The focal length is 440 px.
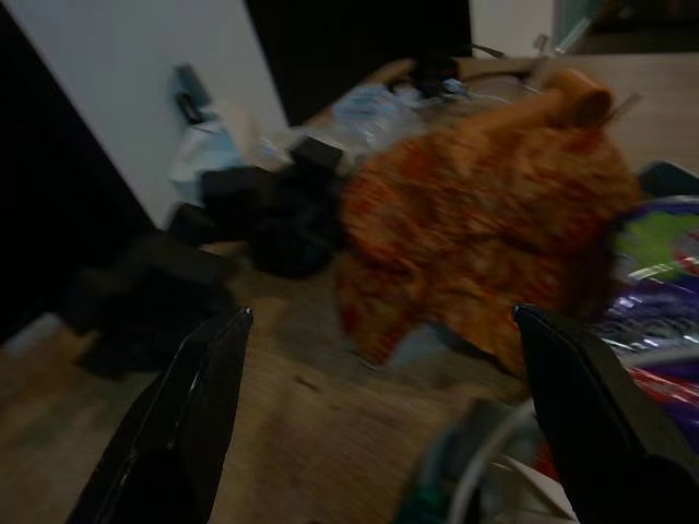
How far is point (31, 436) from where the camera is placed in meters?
0.23

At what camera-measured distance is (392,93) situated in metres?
0.44

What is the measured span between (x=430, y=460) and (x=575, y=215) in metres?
0.12

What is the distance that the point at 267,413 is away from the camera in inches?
8.28

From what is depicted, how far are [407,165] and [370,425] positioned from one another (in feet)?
0.41

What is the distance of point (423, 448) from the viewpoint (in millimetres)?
179

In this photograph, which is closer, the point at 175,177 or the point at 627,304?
the point at 627,304

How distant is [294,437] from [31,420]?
0.16 metres

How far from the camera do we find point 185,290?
0.696ft

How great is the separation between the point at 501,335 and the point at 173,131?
2.116 ft

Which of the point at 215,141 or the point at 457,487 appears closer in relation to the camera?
the point at 457,487

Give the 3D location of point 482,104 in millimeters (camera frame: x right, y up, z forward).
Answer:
(121, 141, 410)

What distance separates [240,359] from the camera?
9.8 cm

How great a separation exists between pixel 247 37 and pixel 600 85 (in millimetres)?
606

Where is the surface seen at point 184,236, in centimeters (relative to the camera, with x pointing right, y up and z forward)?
(-10.0, 1.2, 26.2)

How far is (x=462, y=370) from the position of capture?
0.662 ft

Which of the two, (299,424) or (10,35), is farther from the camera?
(10,35)

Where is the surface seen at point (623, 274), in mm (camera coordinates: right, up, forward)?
(96, -6, 157)

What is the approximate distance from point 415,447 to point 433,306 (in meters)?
0.06

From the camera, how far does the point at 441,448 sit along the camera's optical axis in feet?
0.53

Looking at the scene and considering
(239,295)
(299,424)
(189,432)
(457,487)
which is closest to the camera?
(189,432)

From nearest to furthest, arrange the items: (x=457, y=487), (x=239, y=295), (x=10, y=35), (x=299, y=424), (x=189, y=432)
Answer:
1. (x=189, y=432)
2. (x=457, y=487)
3. (x=299, y=424)
4. (x=239, y=295)
5. (x=10, y=35)

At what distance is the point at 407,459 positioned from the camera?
0.579 ft
